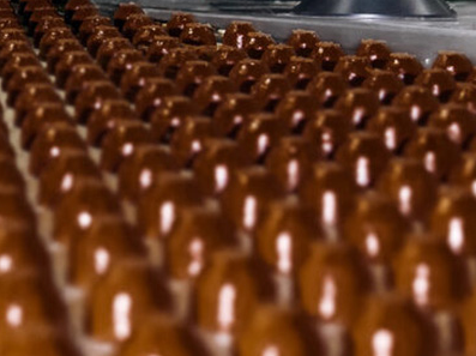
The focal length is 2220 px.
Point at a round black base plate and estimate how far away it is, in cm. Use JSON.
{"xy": [374, 5], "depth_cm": 226.7}
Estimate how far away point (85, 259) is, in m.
1.323
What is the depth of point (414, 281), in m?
1.303
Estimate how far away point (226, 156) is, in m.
1.476
